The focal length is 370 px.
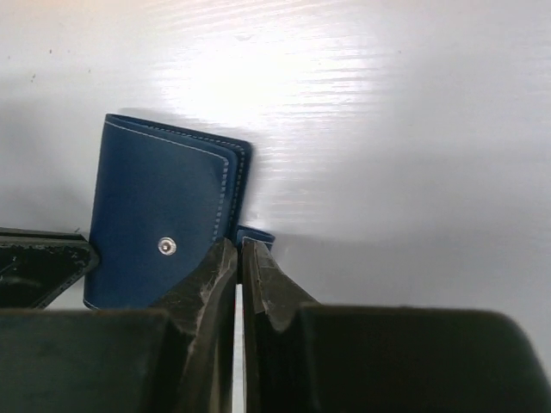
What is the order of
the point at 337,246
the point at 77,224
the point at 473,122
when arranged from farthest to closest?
1. the point at 77,224
2. the point at 337,246
3. the point at 473,122

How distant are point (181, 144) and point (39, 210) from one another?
0.353 ft

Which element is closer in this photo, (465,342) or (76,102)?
(465,342)

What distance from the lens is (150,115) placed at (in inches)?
7.33

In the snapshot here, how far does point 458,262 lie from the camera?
0.563 feet

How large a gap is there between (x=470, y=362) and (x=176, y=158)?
159 millimetres

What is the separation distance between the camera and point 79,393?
28 mm

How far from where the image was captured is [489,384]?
0.03 metres

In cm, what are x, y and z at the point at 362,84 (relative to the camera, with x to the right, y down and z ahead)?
(3.8, -5.3, 16.6)

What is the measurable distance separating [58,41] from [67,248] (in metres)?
0.11

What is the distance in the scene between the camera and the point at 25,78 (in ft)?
0.64

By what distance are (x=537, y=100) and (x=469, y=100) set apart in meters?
0.02

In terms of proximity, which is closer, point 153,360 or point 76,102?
point 153,360

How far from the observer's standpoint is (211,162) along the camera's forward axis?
0.558 ft

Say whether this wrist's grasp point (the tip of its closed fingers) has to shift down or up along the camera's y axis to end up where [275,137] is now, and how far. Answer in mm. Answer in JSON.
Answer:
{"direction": "up", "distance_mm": 50}

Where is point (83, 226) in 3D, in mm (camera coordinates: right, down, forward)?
(-111, 12, 206)

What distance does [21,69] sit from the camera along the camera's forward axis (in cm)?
19.5

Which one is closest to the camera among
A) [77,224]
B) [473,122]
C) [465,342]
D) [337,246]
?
[465,342]

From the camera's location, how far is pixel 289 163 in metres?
0.18

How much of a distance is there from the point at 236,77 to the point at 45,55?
0.11 meters

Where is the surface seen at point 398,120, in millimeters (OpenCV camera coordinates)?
(53, -38, 166)

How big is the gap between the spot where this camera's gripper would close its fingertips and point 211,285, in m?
0.06

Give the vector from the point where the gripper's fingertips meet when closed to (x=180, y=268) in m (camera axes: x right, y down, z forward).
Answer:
(-0.034, 0.014, 0.035)

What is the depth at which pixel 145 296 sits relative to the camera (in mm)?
192

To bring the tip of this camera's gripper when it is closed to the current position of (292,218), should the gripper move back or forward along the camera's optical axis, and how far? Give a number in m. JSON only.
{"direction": "forward", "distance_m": 0.033}

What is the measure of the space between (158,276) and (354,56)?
14.1 centimetres

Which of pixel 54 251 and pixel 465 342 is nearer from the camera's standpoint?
pixel 465 342
